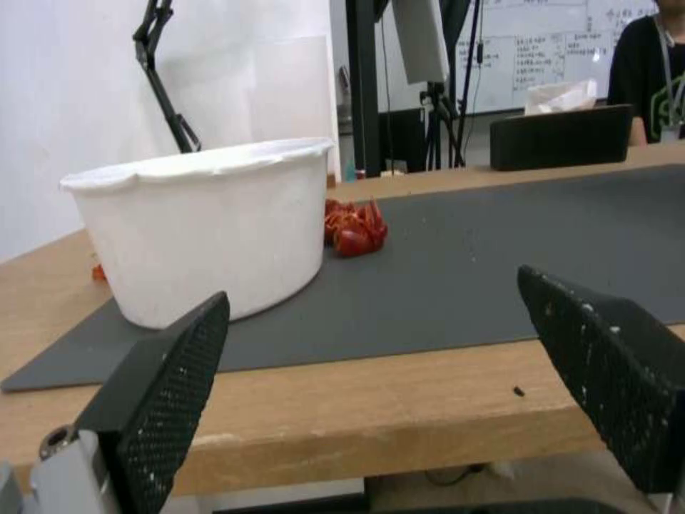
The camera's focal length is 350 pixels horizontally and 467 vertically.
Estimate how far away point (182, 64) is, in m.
0.739
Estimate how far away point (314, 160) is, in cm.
27.2
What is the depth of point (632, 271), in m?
0.266
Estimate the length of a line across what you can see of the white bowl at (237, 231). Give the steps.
Real size: about 17.6 cm
Opposite edges: (96, 253), (323, 219)
Size in pixels = sqrt((323 - 96)^2 + (253 - 219)^2) = 230 px
